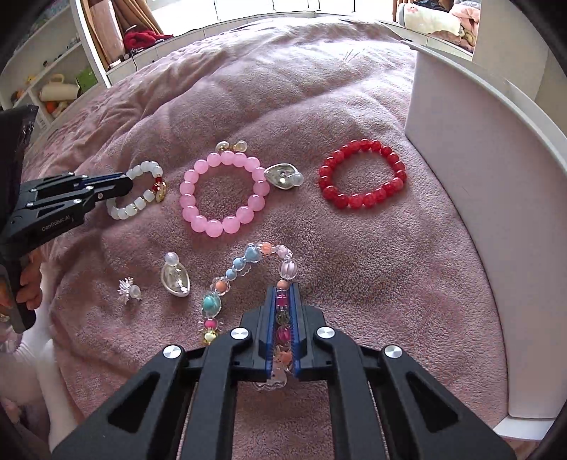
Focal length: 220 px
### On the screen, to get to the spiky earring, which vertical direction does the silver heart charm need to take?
down

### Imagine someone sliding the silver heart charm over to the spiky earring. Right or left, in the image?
left

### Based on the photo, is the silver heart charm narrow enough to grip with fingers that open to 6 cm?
yes

